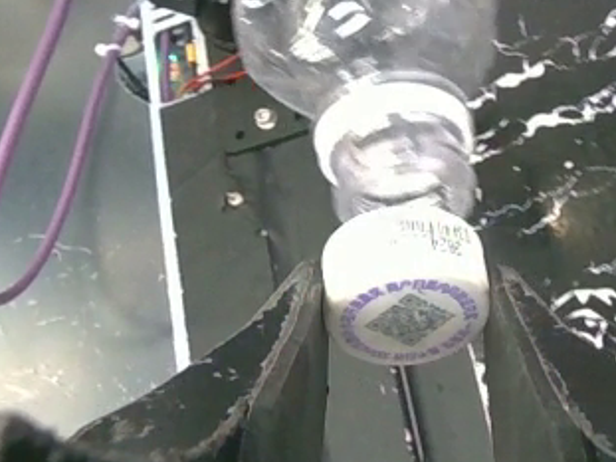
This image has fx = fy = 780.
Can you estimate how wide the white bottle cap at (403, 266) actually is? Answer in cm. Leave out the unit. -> 2.7
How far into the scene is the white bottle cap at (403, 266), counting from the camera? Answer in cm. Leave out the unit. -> 12.3
